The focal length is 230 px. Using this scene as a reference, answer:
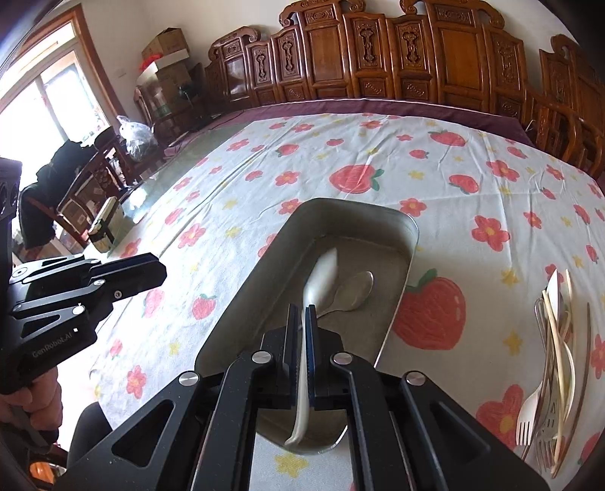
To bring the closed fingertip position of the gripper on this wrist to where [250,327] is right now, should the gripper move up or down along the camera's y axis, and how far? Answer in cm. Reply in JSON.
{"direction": "down", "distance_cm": 3.1}

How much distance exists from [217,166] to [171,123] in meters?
1.329

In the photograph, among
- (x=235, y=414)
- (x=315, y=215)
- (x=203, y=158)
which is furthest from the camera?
(x=203, y=158)

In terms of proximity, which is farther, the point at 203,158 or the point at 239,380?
the point at 203,158

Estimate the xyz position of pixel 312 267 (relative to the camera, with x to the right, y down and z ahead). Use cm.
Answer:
(1.2, 1.4, 24.9)

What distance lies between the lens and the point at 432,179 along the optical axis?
29.3 cm

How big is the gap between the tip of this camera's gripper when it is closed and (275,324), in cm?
9.7

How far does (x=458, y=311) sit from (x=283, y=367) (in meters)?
0.181

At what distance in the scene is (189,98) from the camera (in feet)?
4.129

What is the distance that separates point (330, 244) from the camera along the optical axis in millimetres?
261

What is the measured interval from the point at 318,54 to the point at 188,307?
4.445ft

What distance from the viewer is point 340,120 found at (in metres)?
0.502

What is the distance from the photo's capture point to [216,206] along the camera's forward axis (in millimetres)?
385

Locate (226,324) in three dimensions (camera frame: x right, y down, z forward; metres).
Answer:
(-0.061, 0.057, 0.178)

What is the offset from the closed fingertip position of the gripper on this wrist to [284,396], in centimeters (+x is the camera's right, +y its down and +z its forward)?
(-0.7, 1.0, -6.2)

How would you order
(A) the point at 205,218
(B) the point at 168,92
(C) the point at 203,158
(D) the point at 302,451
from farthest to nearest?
(B) the point at 168,92
(C) the point at 203,158
(A) the point at 205,218
(D) the point at 302,451

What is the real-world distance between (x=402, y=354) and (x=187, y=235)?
13.78 inches

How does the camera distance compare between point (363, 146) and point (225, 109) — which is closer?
point (363, 146)

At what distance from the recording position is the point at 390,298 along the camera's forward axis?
20.3cm

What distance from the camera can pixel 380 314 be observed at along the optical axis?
19.7 centimetres

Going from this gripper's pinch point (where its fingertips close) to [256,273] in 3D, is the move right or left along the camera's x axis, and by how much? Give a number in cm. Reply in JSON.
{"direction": "left", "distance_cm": 3.9}

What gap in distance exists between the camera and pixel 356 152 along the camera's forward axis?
1.254 feet

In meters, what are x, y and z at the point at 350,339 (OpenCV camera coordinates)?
(0.043, 0.073, 0.190)

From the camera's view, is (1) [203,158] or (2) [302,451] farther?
(1) [203,158]

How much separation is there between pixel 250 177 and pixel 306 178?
12.1 centimetres

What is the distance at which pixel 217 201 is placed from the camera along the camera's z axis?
39.6 cm

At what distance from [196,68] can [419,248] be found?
2.159m
